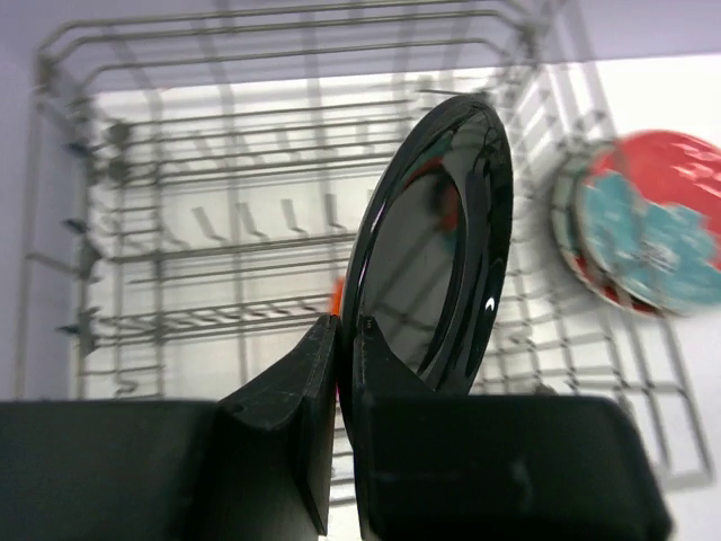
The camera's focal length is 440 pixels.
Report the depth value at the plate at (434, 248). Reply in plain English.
It's 20.0cm away.

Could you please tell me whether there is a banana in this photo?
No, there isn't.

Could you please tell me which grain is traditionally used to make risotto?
Rice.

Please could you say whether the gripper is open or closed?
Closed on a plate.

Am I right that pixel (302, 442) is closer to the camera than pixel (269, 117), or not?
yep

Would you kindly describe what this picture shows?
A dark gripper holds a shiny black plate above a wire dish rack, with a red and teal patterned round item at the right.

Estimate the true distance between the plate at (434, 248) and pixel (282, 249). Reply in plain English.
Looks like 35.4cm.

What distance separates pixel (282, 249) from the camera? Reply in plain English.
Maybe 52.9cm.

